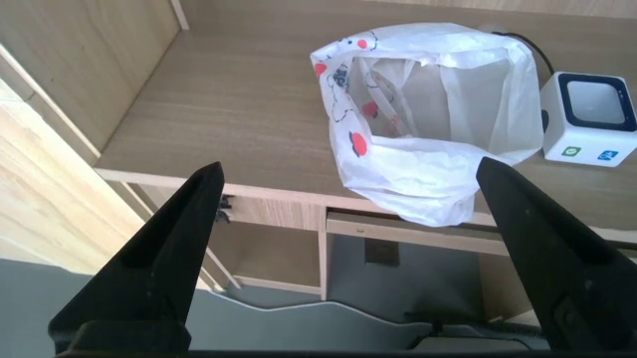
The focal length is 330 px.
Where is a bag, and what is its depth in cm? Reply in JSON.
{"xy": [430, 88], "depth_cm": 51.3}
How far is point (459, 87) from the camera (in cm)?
50.6
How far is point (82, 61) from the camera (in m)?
0.410
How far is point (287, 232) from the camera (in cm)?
101.4
